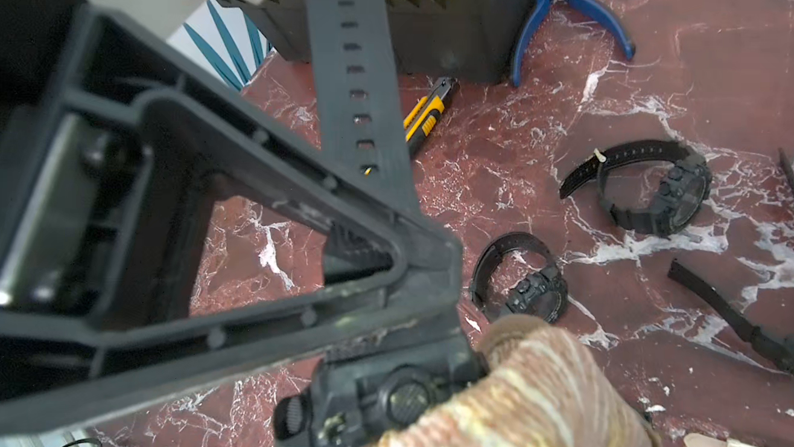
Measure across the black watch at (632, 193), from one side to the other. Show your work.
Physical size ≈ 7.8 cm
Edge pixels: (617, 225), (658, 140)
Size in the image = √((658 − 617)² + (225 − 140)²) = 94 px
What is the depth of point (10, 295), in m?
0.056
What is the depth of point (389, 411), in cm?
8.4
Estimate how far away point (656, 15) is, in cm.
40.7
